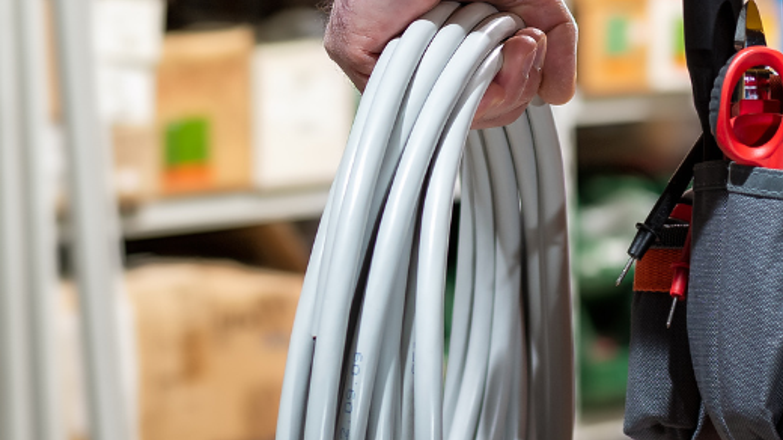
From the lens, the gray tool pouch at x=771, y=296 is about 0.75 m away.
From the viewpoint of this photo, the cardboard box at x=188, y=360 is 1.52 m away.
The real-world distance between the cardboard box at x=188, y=360 and the gray tool pouch at x=771, y=296 is approximately 0.89 m.
Of the pair the spot at x=472, y=348 and the spot at x=187, y=318, the one farther out is the spot at x=187, y=318.
In camera coordinates, the spot at x=295, y=137 has a depth of 1.60 m.
Seen from the camera, the spot at x=438, y=157 lies at a depth of 0.78 m.
The estimated distance from the spot at x=295, y=137 to the spot at x=438, y=157 is 0.84 m.
